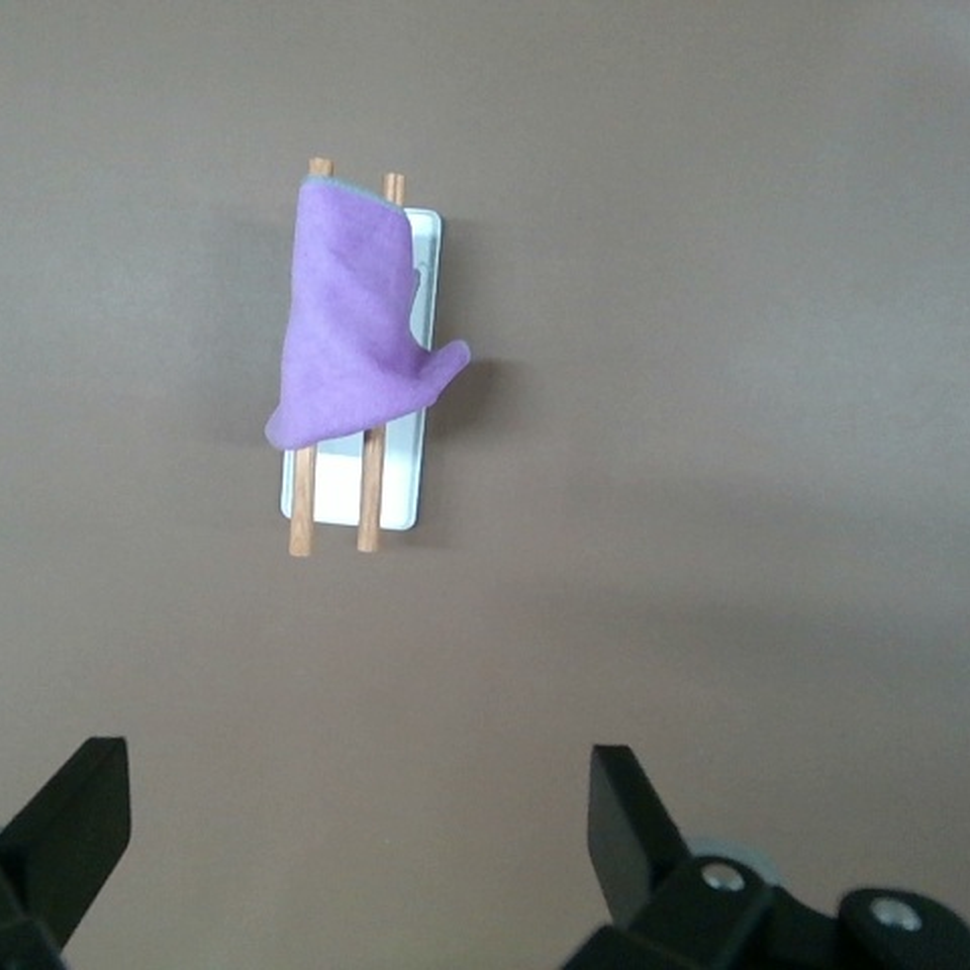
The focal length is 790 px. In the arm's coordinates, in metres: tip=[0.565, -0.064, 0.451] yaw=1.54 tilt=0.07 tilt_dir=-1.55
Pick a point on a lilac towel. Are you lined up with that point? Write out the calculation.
Lilac towel: at (356, 372)
Where the gripper would land: (440, 519)
Offset right in the image ≈ -0.041 m
Offset up in the image ≈ 0.106 m
Image right, in the arm's axes = (cos(yaw), sin(yaw)) = (cos(1.54), sin(1.54)) = (0.031, 1.000)
Image up, in the arm's axes = (-sin(yaw), cos(yaw)) = (-1.000, 0.031)
Move = offset right · image right + offset up · image up = -0.041 · (0.031, 1.000) + 0.106 · (-1.000, 0.031) = (-0.107, -0.038) m
New position = tip + move = (0.565, -0.064) + (-0.107, -0.038) = (0.458, -0.102) m
Length of the move = √((-0.107)² + (-0.038)²) = 0.114 m
Lined up (within 0.02 m)? 0.114 ≥ 0.02, so no
